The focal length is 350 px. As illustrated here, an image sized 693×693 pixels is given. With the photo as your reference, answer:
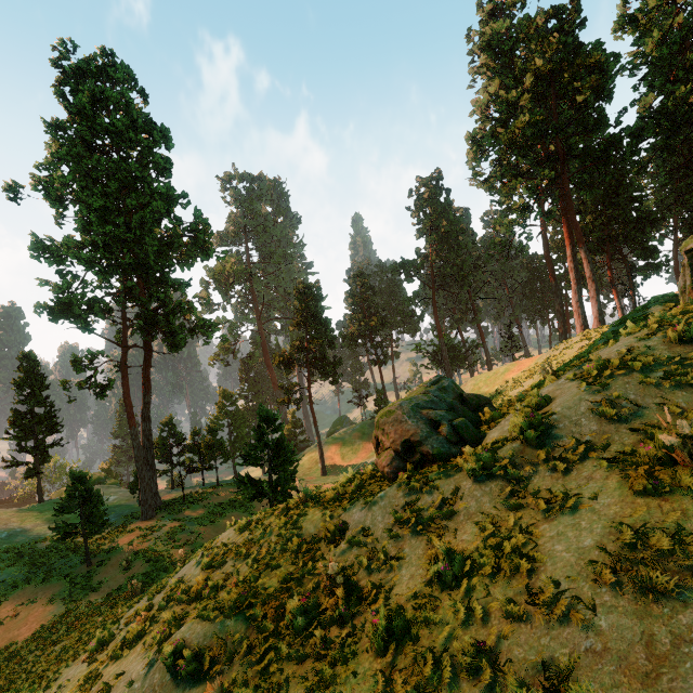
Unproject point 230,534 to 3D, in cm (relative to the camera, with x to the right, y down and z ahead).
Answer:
(-394, 636, 1173)

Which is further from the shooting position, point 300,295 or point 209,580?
point 300,295

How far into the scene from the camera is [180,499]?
32031 millimetres

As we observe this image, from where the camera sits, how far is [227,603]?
7.33 m

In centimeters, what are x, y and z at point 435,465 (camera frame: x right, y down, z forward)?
(229, 304, 889)

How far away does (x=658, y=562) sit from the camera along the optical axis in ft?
12.6

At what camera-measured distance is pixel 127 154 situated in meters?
30.0

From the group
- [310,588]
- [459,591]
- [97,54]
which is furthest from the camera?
[97,54]

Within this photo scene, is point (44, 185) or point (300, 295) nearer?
point (44, 185)

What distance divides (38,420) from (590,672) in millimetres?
48888

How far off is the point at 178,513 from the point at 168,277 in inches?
793

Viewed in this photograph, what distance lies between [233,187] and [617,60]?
60.5m

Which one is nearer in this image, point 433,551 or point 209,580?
point 433,551

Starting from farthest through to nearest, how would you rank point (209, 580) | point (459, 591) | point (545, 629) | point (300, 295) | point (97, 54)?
1. point (300, 295)
2. point (97, 54)
3. point (209, 580)
4. point (459, 591)
5. point (545, 629)

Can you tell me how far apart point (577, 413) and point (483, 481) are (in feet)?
8.06

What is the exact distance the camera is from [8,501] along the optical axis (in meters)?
64.2

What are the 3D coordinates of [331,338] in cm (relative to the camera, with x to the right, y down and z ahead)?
(-185, -103, 4378)

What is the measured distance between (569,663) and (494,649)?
36.1 inches

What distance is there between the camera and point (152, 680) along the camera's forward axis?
6664mm

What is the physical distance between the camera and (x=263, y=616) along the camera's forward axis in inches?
275

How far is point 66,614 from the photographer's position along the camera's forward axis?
17438mm

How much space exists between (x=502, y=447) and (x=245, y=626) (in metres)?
6.47

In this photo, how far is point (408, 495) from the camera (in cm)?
823
